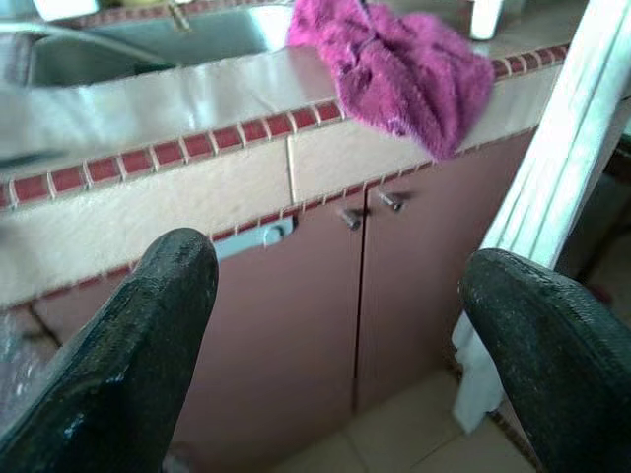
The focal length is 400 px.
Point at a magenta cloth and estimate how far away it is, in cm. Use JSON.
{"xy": [398, 69], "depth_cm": 30.2}
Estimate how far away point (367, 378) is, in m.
0.779
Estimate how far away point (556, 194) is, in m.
0.440
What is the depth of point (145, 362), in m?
0.061
